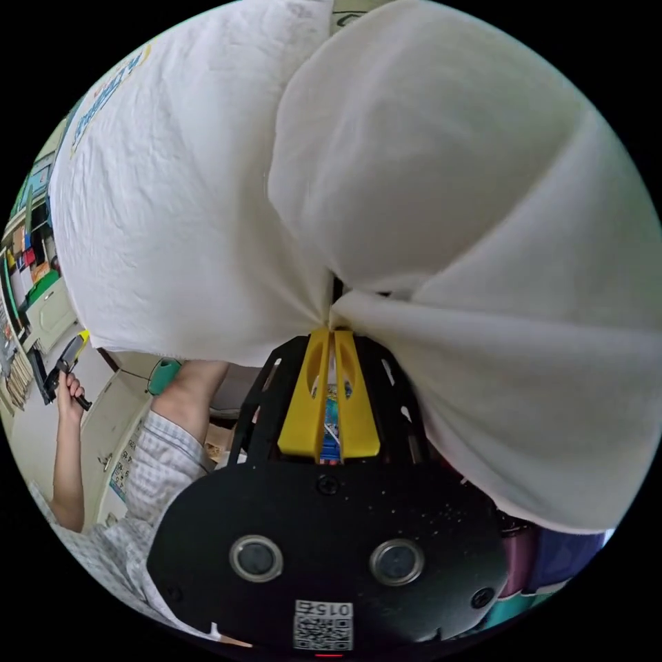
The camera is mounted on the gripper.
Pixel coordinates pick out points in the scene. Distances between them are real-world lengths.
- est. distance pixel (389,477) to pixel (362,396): 4cm
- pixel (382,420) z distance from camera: 7cm
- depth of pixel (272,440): 6cm
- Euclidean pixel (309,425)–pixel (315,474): 2cm
